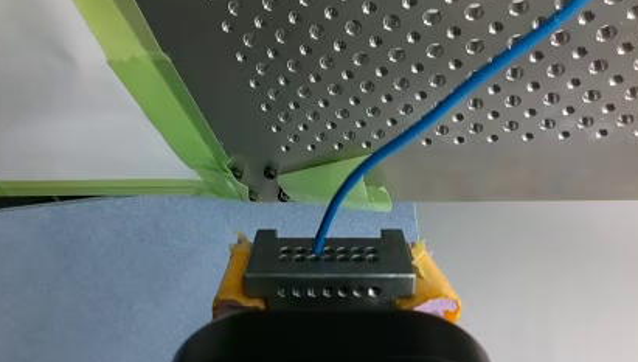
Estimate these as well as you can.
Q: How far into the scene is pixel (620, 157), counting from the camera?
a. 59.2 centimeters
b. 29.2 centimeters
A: b. 29.2 centimeters
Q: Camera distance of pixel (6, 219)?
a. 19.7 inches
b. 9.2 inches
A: a. 19.7 inches
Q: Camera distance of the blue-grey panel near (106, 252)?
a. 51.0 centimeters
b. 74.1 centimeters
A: a. 51.0 centimeters
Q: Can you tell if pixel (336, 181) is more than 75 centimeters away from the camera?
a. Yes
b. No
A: b. No
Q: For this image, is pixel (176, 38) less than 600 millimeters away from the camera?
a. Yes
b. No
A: a. Yes
